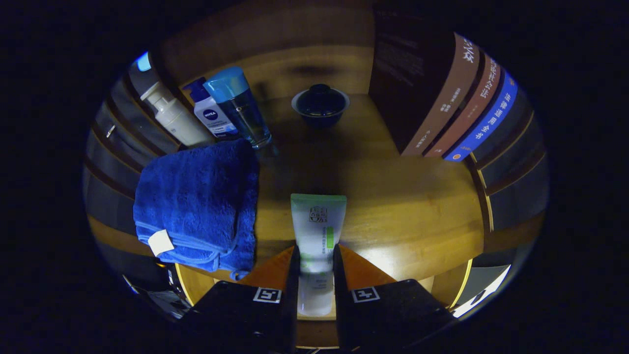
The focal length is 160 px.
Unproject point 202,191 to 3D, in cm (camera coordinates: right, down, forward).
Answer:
(-11.2, 0.9, 12.6)

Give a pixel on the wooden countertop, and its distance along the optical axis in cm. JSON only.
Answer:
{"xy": [392, 206], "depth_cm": 16.9}

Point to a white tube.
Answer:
(317, 231)

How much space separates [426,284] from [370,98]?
13.72 inches

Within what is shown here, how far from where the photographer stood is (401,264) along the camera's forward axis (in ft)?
0.463

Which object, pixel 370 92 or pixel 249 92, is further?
pixel 370 92

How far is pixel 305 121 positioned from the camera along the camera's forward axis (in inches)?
8.23

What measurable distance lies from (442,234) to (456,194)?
0.227 feet

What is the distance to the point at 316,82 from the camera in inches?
8.98

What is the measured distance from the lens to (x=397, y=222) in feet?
0.529

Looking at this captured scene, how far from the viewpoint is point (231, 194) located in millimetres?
136

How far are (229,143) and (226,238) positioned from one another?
0.375 ft

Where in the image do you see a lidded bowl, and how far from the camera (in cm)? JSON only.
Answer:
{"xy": [321, 104], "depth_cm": 17.5}

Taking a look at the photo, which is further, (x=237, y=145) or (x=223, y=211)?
(x=237, y=145)

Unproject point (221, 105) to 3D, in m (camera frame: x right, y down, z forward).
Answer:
(-0.099, -0.091, 0.124)

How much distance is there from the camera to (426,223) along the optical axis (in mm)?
156

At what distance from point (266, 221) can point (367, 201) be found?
4.66 inches

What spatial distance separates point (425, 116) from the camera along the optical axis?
11.8 cm

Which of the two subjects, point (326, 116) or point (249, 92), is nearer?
point (249, 92)

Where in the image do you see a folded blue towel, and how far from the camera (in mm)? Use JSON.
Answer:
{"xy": [199, 201], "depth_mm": 121}

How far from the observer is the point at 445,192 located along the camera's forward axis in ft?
0.548
